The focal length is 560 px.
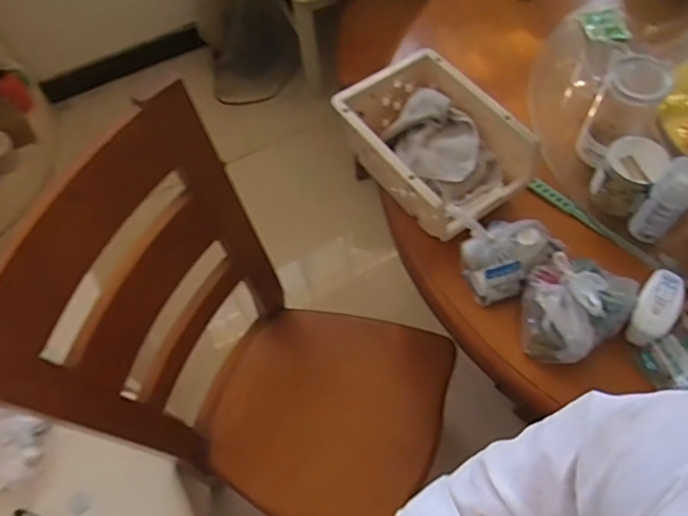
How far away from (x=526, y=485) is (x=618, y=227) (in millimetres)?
540

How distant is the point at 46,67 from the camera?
6.278 ft

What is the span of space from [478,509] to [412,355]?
25.23 inches

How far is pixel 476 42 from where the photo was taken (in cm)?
108.9

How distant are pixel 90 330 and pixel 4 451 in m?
0.470

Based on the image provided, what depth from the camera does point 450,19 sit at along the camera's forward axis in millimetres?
1215

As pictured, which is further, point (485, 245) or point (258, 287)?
point (258, 287)

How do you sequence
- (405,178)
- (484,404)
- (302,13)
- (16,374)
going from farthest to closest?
(302,13), (484,404), (405,178), (16,374)

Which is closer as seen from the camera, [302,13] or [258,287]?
[258,287]

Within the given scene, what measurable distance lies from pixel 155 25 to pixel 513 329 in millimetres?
1711

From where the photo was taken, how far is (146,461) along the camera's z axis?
40.86 inches

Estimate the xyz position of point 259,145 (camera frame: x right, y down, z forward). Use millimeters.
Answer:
(-433, -576, 2880)

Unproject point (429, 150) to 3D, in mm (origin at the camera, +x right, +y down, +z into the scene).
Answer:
(132, -164, 851)

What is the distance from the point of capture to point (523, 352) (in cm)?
75.5

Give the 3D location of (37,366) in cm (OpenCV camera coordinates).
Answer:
(-36.8, 13.0, 68.3)

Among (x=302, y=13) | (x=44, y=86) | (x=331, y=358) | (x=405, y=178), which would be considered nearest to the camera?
(x=405, y=178)

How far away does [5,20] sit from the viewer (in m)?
1.779

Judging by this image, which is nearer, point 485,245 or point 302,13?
point 485,245

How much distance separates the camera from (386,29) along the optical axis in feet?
5.184

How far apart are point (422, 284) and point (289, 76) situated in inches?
66.76

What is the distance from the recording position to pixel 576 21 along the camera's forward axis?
3.468 feet

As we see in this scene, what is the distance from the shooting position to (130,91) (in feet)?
7.137

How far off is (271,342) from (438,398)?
37.9 cm
